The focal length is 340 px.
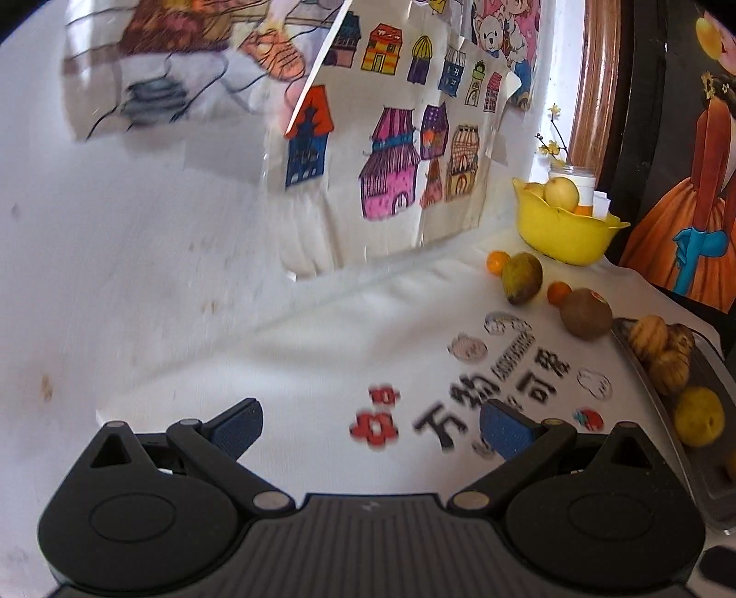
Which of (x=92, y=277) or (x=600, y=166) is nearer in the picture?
(x=92, y=277)

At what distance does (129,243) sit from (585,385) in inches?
14.83

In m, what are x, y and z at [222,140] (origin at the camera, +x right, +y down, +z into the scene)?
(-0.097, -0.116, 0.186)

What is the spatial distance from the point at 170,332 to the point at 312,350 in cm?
11.3

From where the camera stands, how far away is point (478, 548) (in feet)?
0.14

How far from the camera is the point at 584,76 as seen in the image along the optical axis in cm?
42.6

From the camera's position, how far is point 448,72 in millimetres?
291

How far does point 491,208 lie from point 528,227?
0.228 feet

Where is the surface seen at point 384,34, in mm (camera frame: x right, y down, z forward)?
(11, -234, 208)

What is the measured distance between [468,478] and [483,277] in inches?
11.21

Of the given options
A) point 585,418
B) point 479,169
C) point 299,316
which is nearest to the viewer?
point 585,418

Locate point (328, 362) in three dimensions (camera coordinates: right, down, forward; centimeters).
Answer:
(-3.3, 3.4, 26.1)

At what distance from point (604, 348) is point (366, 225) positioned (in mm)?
291

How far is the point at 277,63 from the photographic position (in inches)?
6.98

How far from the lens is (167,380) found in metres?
0.22

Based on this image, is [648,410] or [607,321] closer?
[648,410]

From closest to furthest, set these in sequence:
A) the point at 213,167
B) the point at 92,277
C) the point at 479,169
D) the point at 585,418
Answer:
the point at 92,277 → the point at 213,167 → the point at 585,418 → the point at 479,169

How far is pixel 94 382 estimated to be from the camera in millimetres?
182

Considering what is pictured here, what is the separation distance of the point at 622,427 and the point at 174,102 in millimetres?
265

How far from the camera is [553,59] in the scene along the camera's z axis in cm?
43.9

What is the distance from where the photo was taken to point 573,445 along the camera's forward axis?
0.08 m

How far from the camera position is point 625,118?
21.44 inches

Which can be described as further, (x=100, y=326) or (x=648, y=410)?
(x=648, y=410)
